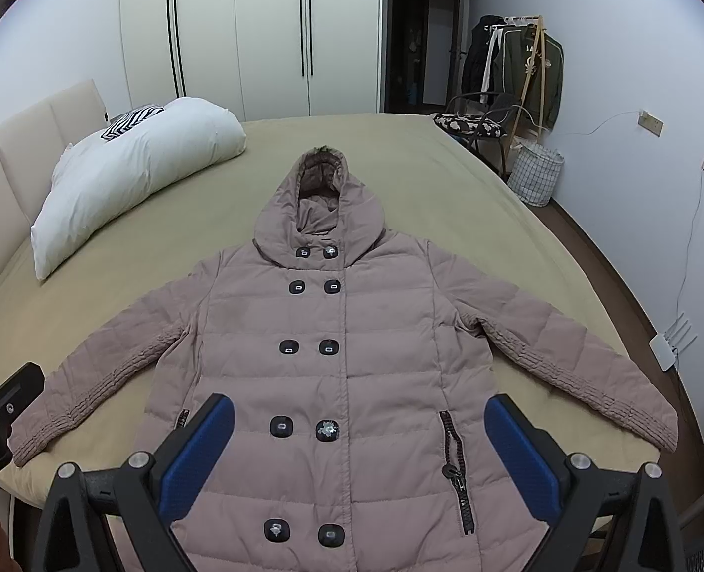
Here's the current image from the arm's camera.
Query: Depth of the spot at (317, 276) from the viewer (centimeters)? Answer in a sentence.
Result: It's 46.8 centimeters away.
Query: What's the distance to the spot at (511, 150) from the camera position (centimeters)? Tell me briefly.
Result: 188.1 centimeters from the camera.
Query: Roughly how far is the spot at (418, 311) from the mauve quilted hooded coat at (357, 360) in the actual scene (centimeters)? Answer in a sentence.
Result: It's about 11.2 centimeters.
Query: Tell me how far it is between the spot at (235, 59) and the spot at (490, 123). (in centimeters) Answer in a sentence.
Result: I get 184.1 centimeters.
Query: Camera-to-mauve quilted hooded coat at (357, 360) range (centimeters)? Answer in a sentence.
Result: Its depth is about 35.5 centimeters.
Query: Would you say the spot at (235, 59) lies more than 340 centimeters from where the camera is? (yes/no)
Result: No.
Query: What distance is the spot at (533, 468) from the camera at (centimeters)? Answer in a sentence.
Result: The depth is 6.8 centimeters.
